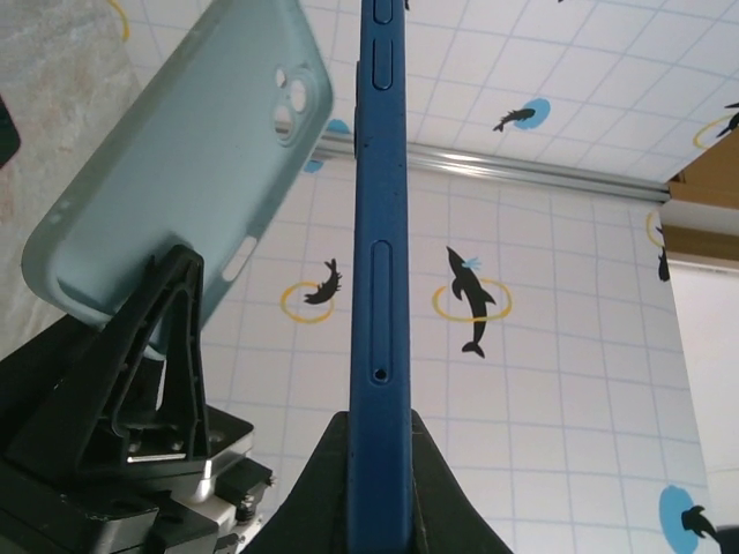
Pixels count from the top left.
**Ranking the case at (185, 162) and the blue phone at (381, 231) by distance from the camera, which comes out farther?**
case

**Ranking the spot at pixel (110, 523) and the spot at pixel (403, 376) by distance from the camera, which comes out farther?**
spot at pixel (110, 523)

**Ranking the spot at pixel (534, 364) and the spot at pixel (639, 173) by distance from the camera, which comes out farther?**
spot at pixel (639, 173)

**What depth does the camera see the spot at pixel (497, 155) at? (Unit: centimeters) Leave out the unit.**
81.5

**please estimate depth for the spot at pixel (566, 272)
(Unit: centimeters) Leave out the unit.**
78.8

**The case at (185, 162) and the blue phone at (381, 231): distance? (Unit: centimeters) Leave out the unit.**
10.6

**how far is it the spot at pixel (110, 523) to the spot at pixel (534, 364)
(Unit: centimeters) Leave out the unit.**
69.8

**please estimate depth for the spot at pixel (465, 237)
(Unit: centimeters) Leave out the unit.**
78.3

